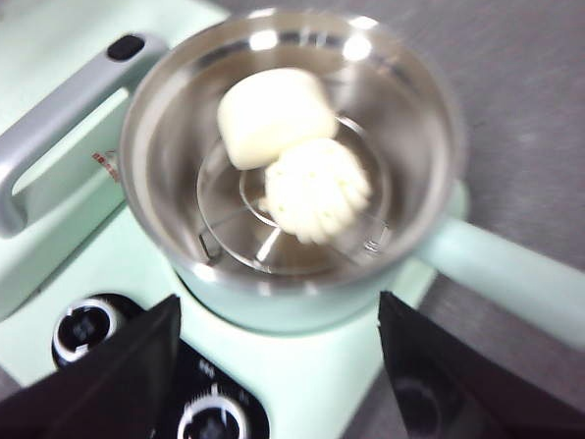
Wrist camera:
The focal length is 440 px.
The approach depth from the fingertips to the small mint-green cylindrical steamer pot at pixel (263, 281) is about 46 mm.
